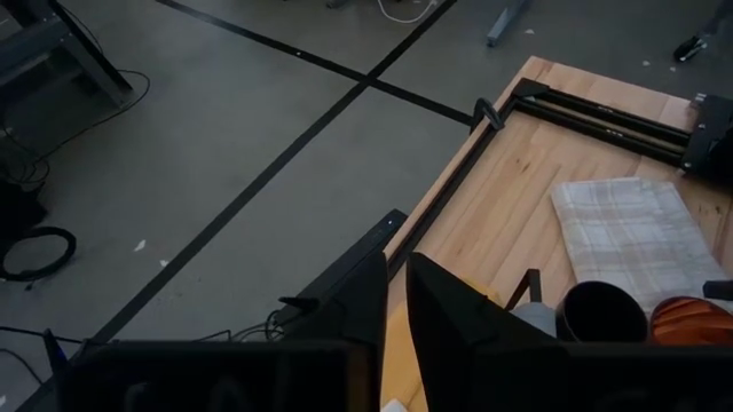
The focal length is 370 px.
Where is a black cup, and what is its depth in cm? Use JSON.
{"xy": [599, 315], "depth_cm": 40.2}
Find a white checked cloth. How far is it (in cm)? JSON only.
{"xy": [635, 240], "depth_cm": 56.1}
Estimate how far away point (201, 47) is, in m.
2.650
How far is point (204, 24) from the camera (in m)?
2.828
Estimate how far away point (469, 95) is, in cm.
205.7
